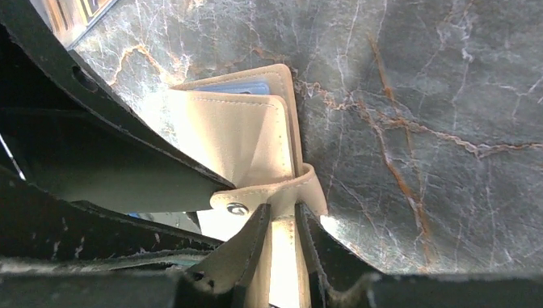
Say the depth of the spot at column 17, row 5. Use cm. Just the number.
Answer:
9.4
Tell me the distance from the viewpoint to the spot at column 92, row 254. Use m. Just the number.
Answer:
0.084
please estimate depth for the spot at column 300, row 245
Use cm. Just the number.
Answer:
9.7
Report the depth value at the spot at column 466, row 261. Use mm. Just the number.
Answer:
111
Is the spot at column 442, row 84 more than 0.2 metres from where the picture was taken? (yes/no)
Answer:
No
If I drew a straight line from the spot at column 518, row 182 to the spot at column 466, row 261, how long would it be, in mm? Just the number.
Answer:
32
